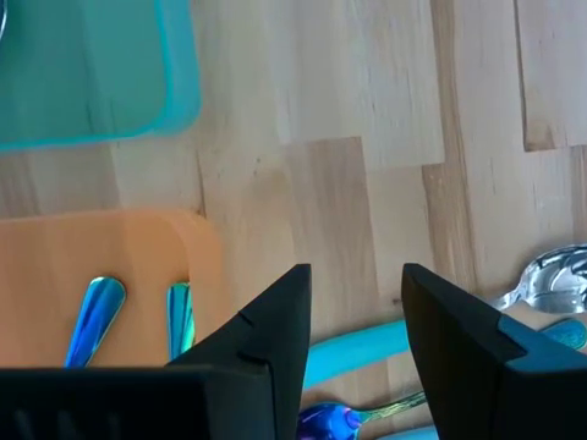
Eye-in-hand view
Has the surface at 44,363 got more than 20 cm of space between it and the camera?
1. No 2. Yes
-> 2
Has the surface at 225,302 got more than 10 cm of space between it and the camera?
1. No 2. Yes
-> 2
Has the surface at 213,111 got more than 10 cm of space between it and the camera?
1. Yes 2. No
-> 1
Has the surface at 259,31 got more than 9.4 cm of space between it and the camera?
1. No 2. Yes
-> 2
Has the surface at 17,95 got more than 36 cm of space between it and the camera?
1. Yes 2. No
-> 2
